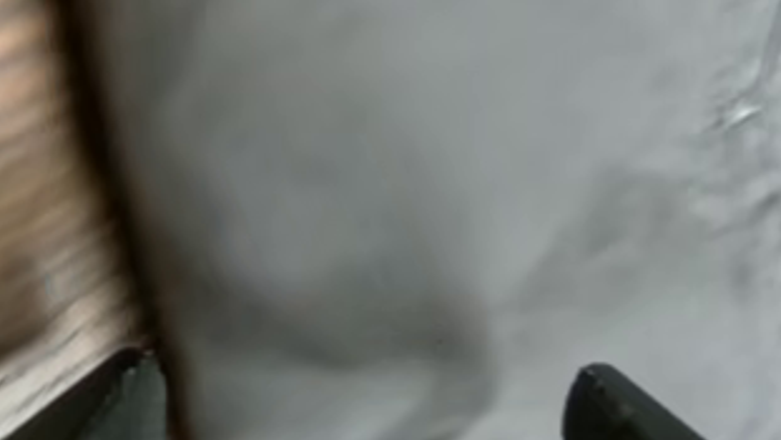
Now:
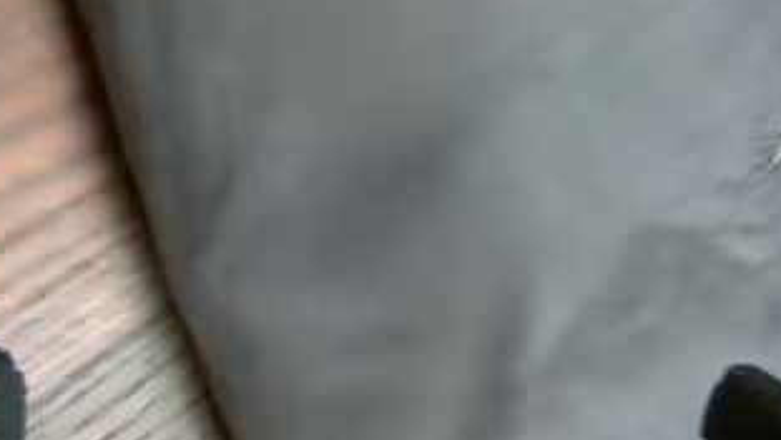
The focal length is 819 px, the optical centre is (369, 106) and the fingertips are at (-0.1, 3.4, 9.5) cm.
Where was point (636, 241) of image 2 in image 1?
[607, 180]
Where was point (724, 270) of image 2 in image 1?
[690, 223]
